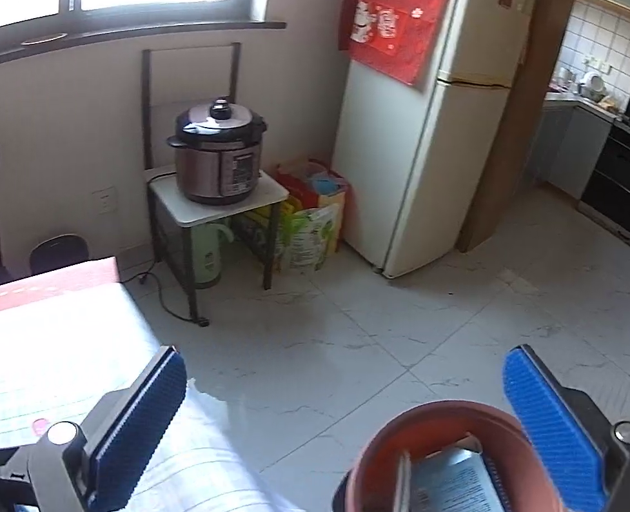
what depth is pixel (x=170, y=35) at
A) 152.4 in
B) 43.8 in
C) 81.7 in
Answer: B
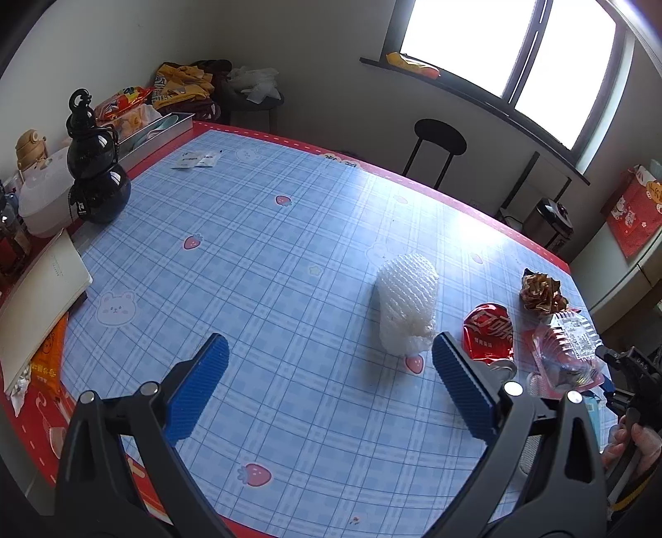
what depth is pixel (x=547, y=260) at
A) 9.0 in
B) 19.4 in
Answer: B
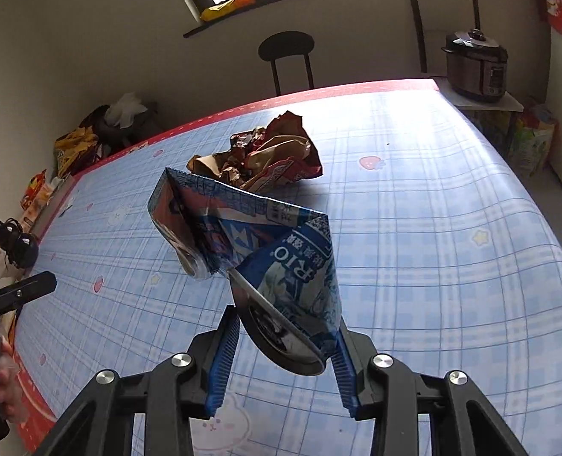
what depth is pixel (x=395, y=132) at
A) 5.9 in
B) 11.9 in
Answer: B
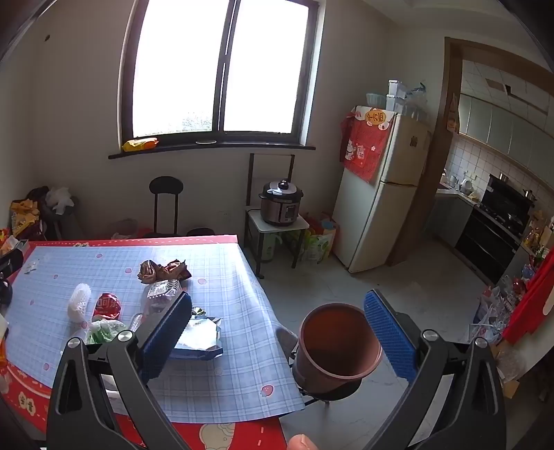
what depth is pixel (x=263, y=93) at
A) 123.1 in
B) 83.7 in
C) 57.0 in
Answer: C
